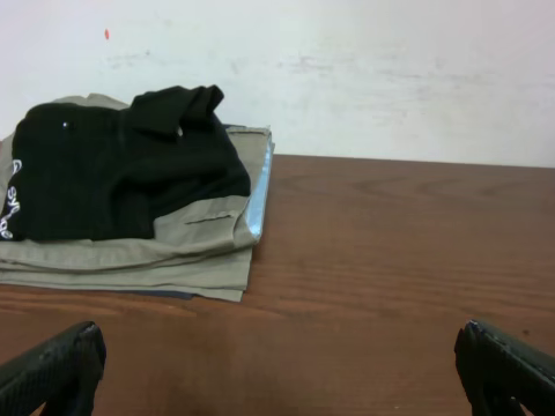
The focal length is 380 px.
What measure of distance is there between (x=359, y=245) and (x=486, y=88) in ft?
1.151

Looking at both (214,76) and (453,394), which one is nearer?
(453,394)

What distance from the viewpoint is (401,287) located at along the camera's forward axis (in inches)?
14.21

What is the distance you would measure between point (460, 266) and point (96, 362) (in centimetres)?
38.6

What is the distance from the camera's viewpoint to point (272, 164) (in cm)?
57.3

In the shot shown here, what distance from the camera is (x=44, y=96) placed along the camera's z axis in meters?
0.541

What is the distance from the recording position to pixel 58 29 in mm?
494

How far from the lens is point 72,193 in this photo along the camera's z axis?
0.325 m

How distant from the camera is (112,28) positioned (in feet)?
1.629

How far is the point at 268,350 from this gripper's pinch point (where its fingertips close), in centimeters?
20.8

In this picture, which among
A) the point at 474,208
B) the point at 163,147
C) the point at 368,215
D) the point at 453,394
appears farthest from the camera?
the point at 474,208

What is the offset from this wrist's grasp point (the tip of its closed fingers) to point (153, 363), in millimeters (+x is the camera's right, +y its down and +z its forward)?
(-91, 79, 177)

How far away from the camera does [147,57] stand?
517mm

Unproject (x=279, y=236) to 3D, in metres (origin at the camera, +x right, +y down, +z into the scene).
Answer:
(0.002, 0.031, 0.418)

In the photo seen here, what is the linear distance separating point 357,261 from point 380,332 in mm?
91

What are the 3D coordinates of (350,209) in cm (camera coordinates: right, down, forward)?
(9.4, 0.2, 47.8)

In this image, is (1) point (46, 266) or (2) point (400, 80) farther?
(2) point (400, 80)

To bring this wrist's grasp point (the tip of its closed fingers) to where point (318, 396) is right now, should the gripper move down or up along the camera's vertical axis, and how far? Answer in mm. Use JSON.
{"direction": "down", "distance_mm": 97}

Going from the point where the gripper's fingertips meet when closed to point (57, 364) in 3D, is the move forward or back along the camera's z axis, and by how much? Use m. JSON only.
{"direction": "back", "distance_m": 0.019}

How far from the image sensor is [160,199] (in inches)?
13.54

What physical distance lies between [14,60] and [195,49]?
0.817 ft

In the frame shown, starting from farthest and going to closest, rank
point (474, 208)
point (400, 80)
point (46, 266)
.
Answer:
point (400, 80)
point (474, 208)
point (46, 266)

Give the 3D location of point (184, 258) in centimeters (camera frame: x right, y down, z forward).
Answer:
(-8.1, 4.4, 32.9)

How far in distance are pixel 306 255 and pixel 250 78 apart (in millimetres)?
287

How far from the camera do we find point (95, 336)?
9.2 centimetres

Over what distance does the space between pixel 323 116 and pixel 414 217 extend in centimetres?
21.0

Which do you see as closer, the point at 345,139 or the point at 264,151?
the point at 264,151
